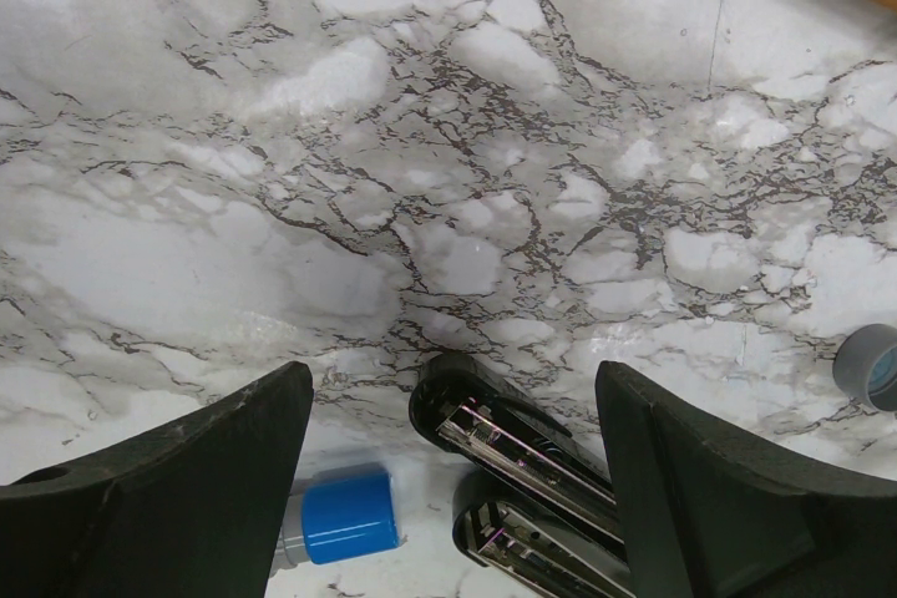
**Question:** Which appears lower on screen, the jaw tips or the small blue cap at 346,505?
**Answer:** The small blue cap at 346,505.

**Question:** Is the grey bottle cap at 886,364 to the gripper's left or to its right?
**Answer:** Right.

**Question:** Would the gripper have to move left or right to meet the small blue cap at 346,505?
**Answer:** Left.

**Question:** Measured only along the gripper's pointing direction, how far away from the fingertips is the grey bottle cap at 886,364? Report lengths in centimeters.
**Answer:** 4.1 centimeters.

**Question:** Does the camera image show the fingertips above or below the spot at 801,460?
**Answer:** Above.

